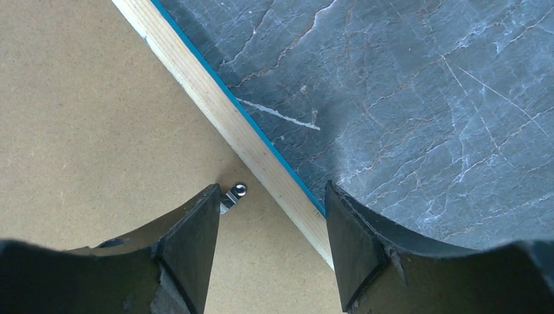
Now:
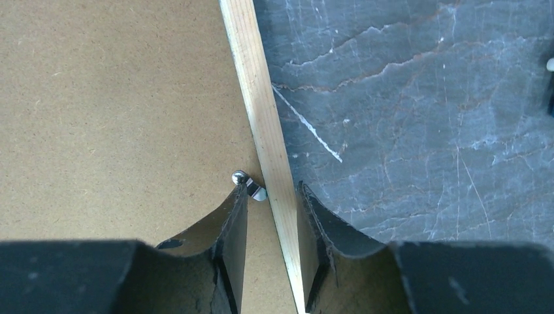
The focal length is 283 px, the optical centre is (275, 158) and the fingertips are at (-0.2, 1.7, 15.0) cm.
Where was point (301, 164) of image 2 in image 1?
[281, 149]
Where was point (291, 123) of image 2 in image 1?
[251, 116]
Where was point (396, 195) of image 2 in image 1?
[398, 136]
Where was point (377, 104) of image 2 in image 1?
[326, 56]
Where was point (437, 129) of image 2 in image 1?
[406, 48]
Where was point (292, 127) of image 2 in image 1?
[254, 119]
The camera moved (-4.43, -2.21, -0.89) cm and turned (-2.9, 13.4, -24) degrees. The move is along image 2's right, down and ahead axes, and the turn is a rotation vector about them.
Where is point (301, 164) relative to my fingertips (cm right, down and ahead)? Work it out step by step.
Same point in image 1: (281, 149)
Lens distortion: small
Without the rotation = (281, 149) rotated by (2.9, -13.4, 24) degrees = (222, 124)
Parallax in x = 222 - 301 = -79 px
Pixels from centre = 222 - 275 = -53 px
Depth = (focal length * move right - pixels from centre * move ahead) / parallax = (283 * (-4.43) - (-53) * (-0.89)) / (-79) = (-1253.69 - 47.17) / (-79) = -1300.86 / (-79) = 16.5 cm
Right of the camera = (x - centre x) * depth / focal length = (301 - 275) * 16.5 / 283 = 1.5 cm
Down from the camera = (y - centre y) * depth / focal length = (164 - 158) * 16.5 / 283 = 0.3 cm
From the fingertips = (right, down, depth) - fingertips = (1.5, 0.3, 16.5) - (-0.2, 1.7, 15.0) = (1.7, -1.4, 1.5) cm
Between the fingers? no
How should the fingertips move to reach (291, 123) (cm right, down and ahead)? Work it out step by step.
Same point in image 1: (251, 116)
Lens distortion: small
Without the rotation = (251, 116) rotated by (2.9, -13.4, 24) degrees = (207, 79)
Parallax in x = 207 - 291 = -84 px
Pixels from centre = 207 - 275 = -68 px
Depth = (focal length * move right - pixels from centre * move ahead) / parallax = (283 * (-4.43) - (-68) * (-0.89)) / (-84) = (-1253.69 - 60.52) / (-84) = -1314.21 / (-84) = 15.6 cm
Right of the camera = (x - centre x) * depth / focal length = (291 - 275) * 15.6 / 283 = 0.9 cm
Down from the camera = (y - centre y) * depth / focal length = (123 - 158) * 15.6 / 283 = -1.9 cm
From the fingertips = (right, down, depth) - fingertips = (0.9, -1.9, 15.6) - (-0.2, 1.7, 15.0) = (1.1, -3.6, 0.6) cm
Between the fingers? no
